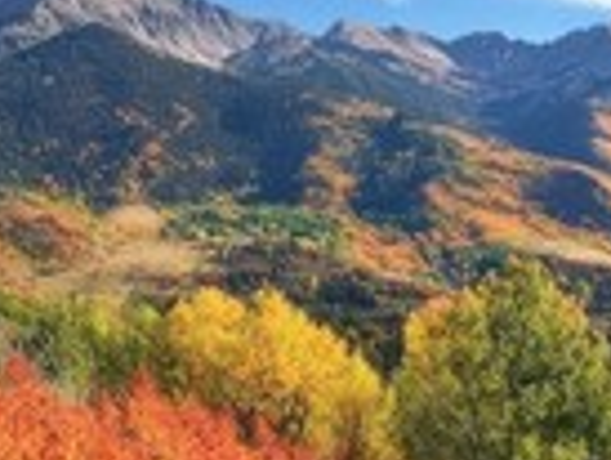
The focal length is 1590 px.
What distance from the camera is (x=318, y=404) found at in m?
63.7

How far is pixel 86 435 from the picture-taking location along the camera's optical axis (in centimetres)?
1390

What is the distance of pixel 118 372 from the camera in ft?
231

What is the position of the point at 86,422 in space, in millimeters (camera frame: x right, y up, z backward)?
(-2050, -1780, -14625)

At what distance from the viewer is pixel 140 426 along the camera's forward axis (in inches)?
707

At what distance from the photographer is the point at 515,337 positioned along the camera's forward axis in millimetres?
49561

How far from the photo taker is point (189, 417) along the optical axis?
3250 cm

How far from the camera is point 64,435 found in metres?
13.1

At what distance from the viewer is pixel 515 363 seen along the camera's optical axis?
163 feet

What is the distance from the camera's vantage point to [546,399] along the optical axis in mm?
48921
